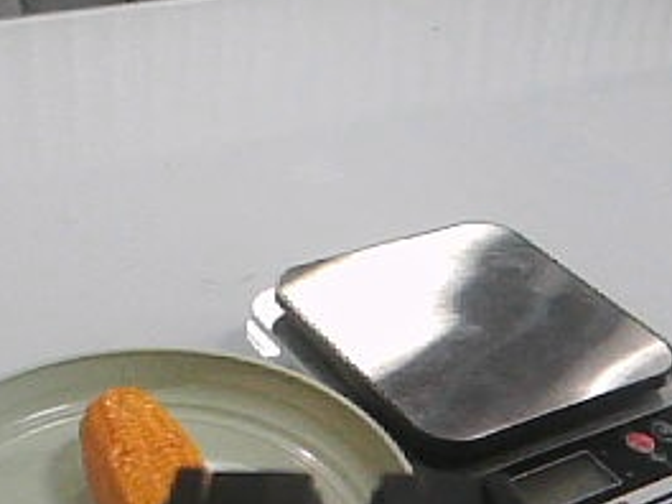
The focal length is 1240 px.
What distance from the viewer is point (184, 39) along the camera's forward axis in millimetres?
926

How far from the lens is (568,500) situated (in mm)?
469

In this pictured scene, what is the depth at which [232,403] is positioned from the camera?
519mm

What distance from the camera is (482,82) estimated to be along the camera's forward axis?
89.0 centimetres

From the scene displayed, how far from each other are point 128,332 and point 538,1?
59.3 centimetres

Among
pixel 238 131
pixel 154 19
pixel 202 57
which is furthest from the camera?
pixel 154 19

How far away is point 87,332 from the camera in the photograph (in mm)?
587

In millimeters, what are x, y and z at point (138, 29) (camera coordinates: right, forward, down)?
(-148, 939, -167)

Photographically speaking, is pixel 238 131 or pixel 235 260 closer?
pixel 235 260

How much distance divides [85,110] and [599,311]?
0.389 metres

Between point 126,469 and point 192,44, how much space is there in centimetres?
53.3

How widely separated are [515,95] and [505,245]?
29.4 cm

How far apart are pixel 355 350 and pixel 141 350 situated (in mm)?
90

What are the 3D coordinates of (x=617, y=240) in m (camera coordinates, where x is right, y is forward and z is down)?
(0.158, 0.702, -0.006)

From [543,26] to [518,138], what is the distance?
0.226 m

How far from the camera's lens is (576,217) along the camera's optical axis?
72.0cm

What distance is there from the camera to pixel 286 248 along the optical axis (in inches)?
26.29

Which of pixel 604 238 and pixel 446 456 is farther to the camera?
pixel 604 238

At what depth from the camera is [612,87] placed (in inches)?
35.32

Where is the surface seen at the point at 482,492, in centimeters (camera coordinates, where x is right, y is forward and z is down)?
(1.3, 11.0, 2.1)

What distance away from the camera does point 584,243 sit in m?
0.696

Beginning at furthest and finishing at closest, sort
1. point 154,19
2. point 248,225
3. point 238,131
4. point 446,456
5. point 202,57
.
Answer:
point 154,19, point 202,57, point 238,131, point 248,225, point 446,456
